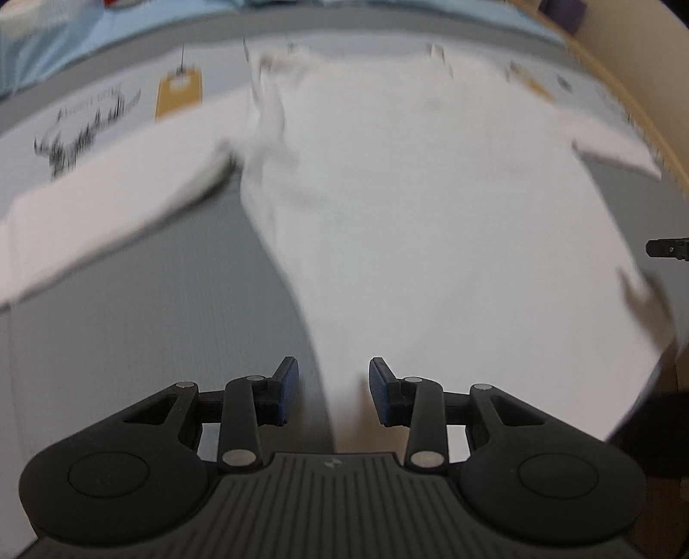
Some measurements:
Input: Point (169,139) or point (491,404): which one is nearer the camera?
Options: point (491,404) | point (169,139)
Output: point (491,404)
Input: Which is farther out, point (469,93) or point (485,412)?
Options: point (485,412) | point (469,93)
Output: point (469,93)
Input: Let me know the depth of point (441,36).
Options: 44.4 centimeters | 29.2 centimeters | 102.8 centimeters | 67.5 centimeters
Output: 44.4 centimeters
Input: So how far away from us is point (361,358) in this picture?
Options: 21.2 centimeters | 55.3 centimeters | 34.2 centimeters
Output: 21.2 centimeters
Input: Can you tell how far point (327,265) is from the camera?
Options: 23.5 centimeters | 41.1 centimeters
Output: 23.5 centimeters
